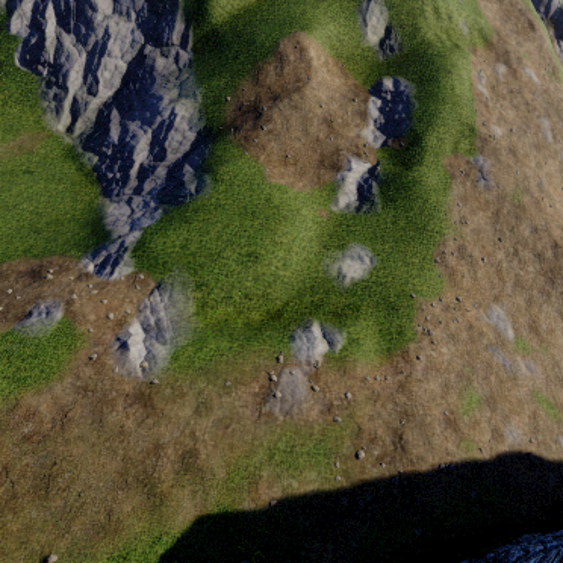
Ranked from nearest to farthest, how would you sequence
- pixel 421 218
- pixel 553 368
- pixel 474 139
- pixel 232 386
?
pixel 232 386, pixel 553 368, pixel 421 218, pixel 474 139

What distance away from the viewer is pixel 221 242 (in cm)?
2352

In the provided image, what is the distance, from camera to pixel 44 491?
1637 cm

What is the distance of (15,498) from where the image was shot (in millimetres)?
16204

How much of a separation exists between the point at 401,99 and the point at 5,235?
2303 cm

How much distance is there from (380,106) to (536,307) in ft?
50.9

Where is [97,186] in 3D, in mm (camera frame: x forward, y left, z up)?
(28306, 9812, 5207)

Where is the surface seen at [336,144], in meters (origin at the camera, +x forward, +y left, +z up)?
(28.38, -3.37, 8.13)

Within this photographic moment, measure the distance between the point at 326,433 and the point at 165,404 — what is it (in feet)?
19.4

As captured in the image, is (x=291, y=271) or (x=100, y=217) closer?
(x=291, y=271)

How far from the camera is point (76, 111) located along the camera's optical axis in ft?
103

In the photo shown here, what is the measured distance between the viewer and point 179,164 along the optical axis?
2765 cm

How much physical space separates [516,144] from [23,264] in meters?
28.3

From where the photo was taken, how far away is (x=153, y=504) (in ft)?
53.4

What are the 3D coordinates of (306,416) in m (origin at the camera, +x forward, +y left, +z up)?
(18.56, -1.04, -5.13)

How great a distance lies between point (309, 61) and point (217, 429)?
22.5 metres

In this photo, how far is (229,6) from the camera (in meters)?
30.7

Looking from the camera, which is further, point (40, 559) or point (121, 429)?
point (121, 429)

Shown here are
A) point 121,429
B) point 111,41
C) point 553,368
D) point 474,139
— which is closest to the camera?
point 121,429

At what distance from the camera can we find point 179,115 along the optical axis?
96.3 ft

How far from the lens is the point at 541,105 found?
31919 millimetres

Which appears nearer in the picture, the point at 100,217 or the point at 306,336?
the point at 306,336

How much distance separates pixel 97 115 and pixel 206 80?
6922mm
